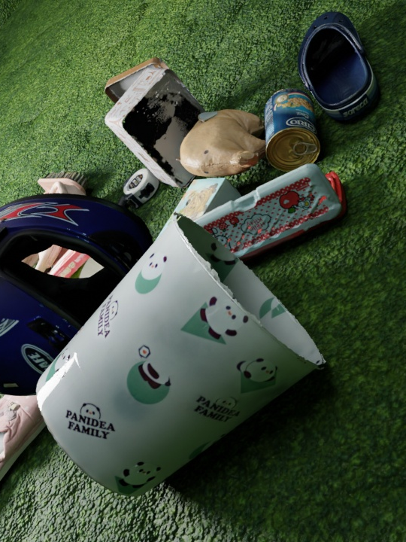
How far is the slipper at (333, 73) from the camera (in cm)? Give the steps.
Edges: (314, 20), (361, 116)
True size across the view ≈ 16.2 cm
Size in pixels = √((361 - 314)² + (116 - 20)²) = 107 px
Focal length ≈ 690 px
Depth = focal length × true size / size in pixels = 690 × 16.2 / 107 = 104.5 cm
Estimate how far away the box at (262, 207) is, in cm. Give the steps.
Edges: (217, 238), (340, 180)
True size across the view ≈ 18.2 cm
Size in pixels = √((340 - 217)² + (238 - 180)²) = 136 px
Depth = focal length × true size / size in pixels = 690 × 18.2 / 136 = 92.3 cm
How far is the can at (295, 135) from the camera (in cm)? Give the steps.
Edges: (287, 88), (292, 170)
True size across the view ≈ 12.1 cm
Size in pixels = √((292 - 287)² + (170 - 88)²) = 82 px
Depth = focal length × true size / size in pixels = 690 × 12.1 / 82 = 101.8 cm
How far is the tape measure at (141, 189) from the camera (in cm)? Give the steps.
Edges: (151, 172), (119, 204)
True size across the view ≈ 8.3 cm
Size in pixels = √((151 - 119)² + (204 - 172)²) = 45 px
Depth = focal length × true size / size in pixels = 690 × 8.3 / 45 = 127.3 cm
